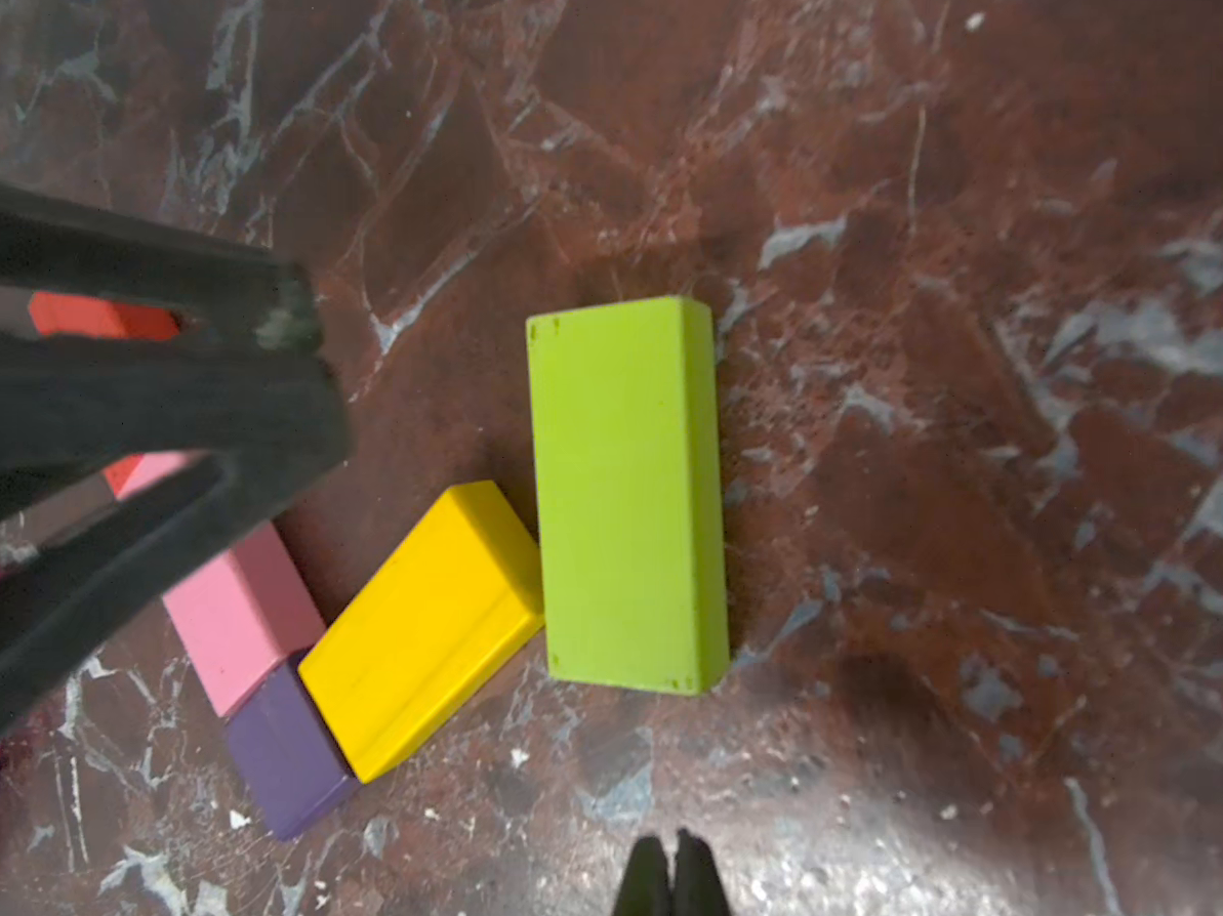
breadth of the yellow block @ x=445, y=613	3.1 centimetres
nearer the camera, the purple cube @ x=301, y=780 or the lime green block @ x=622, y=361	The lime green block
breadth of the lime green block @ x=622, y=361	3.3 centimetres
